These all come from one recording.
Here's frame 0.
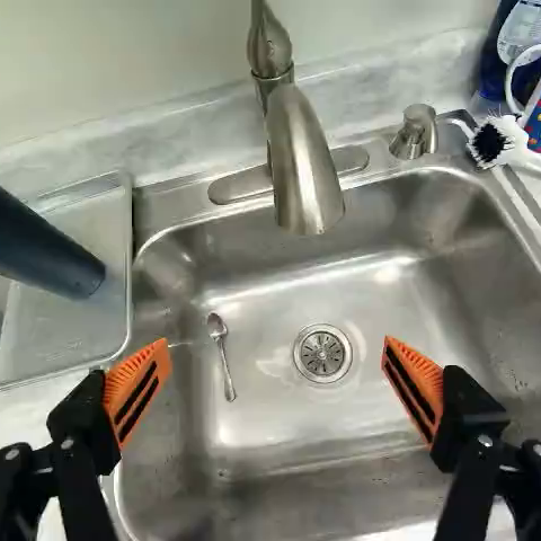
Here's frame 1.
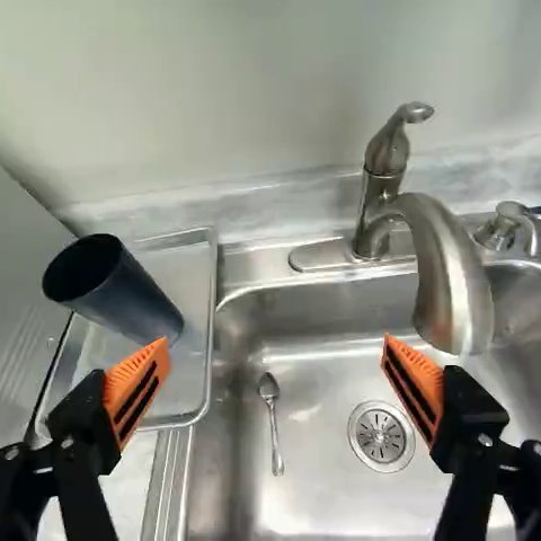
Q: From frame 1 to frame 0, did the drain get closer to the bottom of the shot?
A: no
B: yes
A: A
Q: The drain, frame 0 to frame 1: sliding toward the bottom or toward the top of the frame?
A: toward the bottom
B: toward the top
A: A
